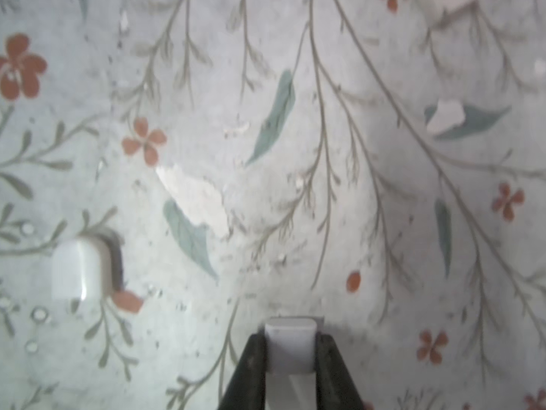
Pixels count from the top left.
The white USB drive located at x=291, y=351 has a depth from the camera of 9.2 centimeters.
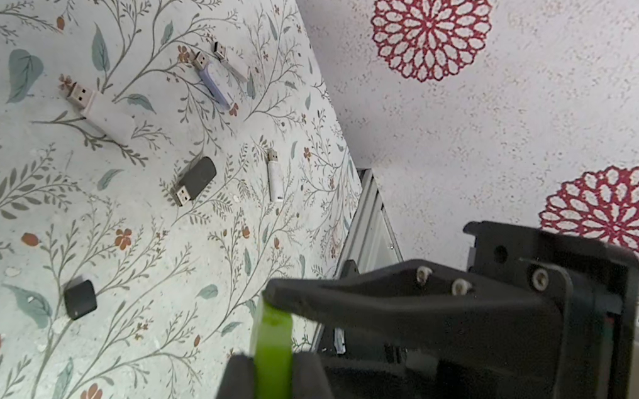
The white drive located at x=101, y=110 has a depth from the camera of 26.9 centimeters.
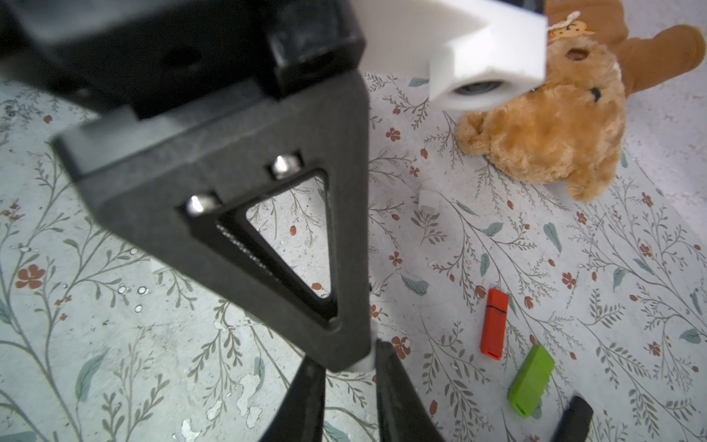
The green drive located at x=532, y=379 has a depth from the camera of 21.3 centimeters.
